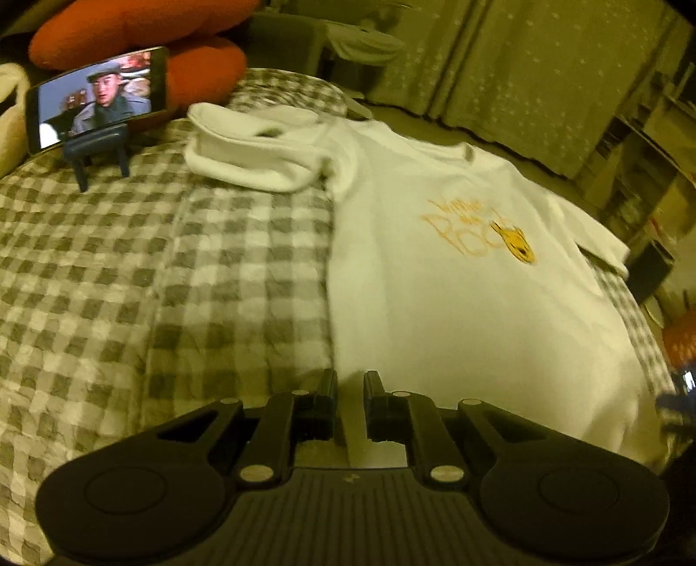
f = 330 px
sensor-to-spot at pixel (336, 451) distance - 0.15 metres.
the white T-shirt seen at (457, 283) camera depth - 0.26 metres.
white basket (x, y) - No white basket in view.
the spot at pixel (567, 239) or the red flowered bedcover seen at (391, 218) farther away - No red flowered bedcover in view.
the spot at pixel (171, 164) camera distance - 0.28 metres.
the spot at pixel (595, 398) / the grey-and-white checked bedcover seen at (152, 283) distance - 0.38 metres.
